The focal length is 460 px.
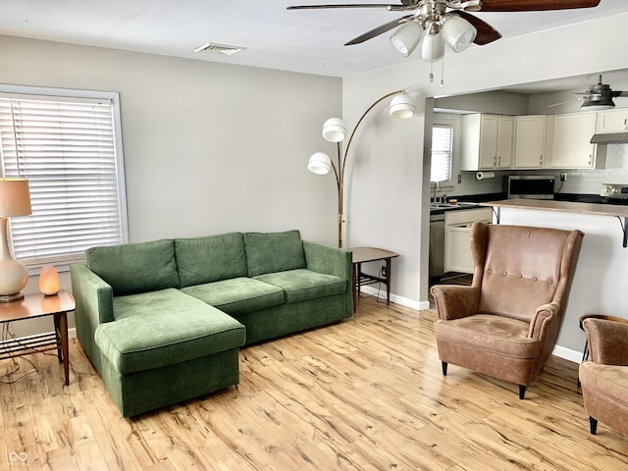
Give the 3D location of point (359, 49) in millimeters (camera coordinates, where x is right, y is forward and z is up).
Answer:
(399, 4023, 1626)

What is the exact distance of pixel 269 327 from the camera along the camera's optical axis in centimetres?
391

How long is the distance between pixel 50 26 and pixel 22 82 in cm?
56

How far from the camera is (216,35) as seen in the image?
3537 mm

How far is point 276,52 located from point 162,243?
6.43ft

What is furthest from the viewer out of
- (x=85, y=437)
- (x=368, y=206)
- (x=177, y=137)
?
(x=368, y=206)

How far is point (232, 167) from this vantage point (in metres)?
4.62

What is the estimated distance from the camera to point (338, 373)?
11.0ft

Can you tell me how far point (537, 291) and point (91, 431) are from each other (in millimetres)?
3024

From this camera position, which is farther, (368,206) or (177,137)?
(368,206)

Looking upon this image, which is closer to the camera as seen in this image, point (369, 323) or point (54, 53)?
point (54, 53)

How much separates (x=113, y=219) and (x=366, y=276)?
2588 mm

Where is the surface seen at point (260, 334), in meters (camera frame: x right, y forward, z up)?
(-0.45, 3.86, -0.83)

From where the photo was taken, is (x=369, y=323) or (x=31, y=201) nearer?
(x=31, y=201)

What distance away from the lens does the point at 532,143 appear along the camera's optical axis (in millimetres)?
6477

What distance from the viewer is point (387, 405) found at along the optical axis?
2.90 m

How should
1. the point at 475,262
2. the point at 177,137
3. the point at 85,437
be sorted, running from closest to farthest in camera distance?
the point at 85,437
the point at 475,262
the point at 177,137

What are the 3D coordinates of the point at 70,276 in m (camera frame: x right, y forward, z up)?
(-2.05, 3.88, -0.34)

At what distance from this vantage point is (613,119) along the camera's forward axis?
5.86m

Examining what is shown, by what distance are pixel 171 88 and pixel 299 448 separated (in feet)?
10.7

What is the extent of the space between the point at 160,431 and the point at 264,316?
54.8 inches

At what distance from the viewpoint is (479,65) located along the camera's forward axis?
154 inches

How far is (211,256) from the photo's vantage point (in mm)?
4215
